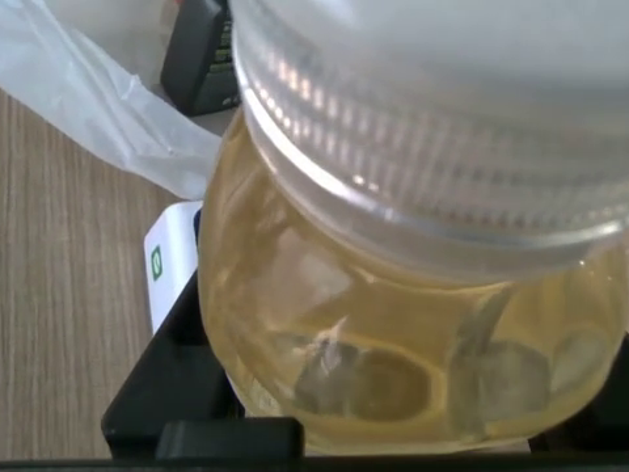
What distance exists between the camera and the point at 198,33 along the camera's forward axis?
0.868 ft

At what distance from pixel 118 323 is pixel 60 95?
0.129m

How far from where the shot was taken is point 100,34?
0.300 m

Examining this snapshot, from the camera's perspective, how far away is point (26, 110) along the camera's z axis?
0.866ft

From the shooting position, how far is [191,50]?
10.87 inches

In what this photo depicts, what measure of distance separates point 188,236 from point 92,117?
8.6cm

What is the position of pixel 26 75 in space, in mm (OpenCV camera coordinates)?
(-157, -88, 238)

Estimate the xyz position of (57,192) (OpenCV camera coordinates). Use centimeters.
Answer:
(-15.0, -2.6, 25.4)

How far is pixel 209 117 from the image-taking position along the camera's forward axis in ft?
1.085

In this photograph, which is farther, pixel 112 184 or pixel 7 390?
pixel 112 184

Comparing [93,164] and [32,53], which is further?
[93,164]

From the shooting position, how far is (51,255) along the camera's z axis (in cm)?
23.8

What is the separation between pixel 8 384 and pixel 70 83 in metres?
0.152

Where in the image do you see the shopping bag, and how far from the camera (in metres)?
(70, 92), 0.231 metres

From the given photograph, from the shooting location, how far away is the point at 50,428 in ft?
0.680

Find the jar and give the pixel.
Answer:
[417, 302]

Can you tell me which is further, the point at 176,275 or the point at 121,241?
the point at 121,241

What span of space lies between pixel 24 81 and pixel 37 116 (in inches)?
1.04

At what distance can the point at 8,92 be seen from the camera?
252mm
